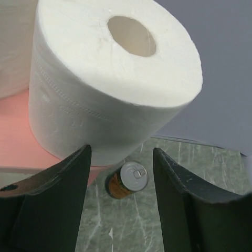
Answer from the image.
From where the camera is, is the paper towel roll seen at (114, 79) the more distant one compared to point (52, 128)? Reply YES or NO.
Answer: NO
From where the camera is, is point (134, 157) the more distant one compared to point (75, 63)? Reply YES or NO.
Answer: YES
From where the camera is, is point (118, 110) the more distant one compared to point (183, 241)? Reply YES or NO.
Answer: YES
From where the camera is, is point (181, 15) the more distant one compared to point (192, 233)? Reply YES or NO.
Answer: YES
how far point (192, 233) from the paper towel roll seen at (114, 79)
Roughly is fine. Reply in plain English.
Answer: Taking depth into account, point (192, 233) and the paper towel roll seen at (114, 79) are 8 centimeters apart.
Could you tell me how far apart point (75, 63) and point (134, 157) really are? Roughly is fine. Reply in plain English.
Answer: Taking depth into account, point (75, 63) and point (134, 157) are 55 centimeters apart.
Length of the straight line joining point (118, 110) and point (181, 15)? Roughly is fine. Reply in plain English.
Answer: The Euclidean distance from point (118, 110) to point (181, 15) measures 29 centimeters.
